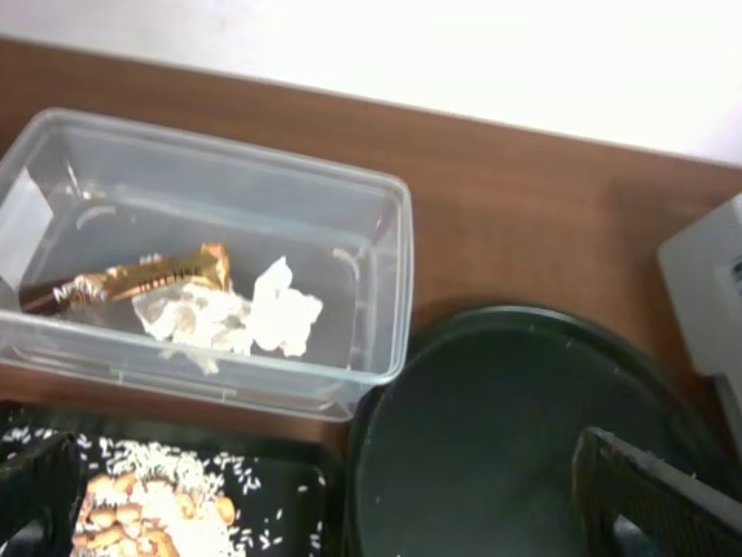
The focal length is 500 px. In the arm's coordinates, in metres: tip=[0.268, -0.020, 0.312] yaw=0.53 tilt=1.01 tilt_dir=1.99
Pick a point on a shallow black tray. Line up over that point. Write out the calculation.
Shallow black tray: pixel (291, 464)
Going straight down, the gripper lands at: (254, 547)
Gap right in the image ≈ 0.024 m
Gap up in the image ≈ 0.059 m
Image right, in the arm's axes = (cos(yaw), sin(yaw)) = (cos(0.53), sin(0.53)) = (0.863, 0.506)
Image up, in the arm's axes = (-sin(yaw), cos(yaw)) = (-0.506, 0.863)
Move = gap right × image right + gap up × image up = 0.024 × (0.863, 0.506) + 0.059 × (-0.506, 0.863) = (-0.009, 0.063) m
Goal = tip + move = (0.268, -0.020) + (-0.009, 0.063) = (0.259, 0.043) m
Distance to move = √((-0.009)² + 0.063²) = 0.064 m
Already lined up (within 0.02 m)? 0.064 ≥ 0.02, so no
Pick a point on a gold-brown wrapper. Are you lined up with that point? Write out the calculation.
Gold-brown wrapper: pixel (116, 285)
Going straight down, the gripper lands at: (254, 547)
Gap right in the image ≈ -0.130 m
Gap up in the image ≈ 0.187 m
Image right, in the arm's axes = (cos(yaw), sin(yaw)) = (cos(0.53), sin(0.53)) = (0.863, 0.506)
Image up, in the arm's axes = (-sin(yaw), cos(yaw)) = (-0.506, 0.863)
Move = gap right × image right + gap up × image up = -0.130 × (0.863, 0.506) + 0.187 × (-0.506, 0.863) = (-0.207, 0.096) m
Goal = tip + move = (0.268, -0.020) + (-0.207, 0.096) = (0.061, 0.076) m
Distance to move = √((-0.207)² + 0.096²) = 0.228 m
Lined up (within 0.02 m)? 0.228 ≥ 0.02, so no
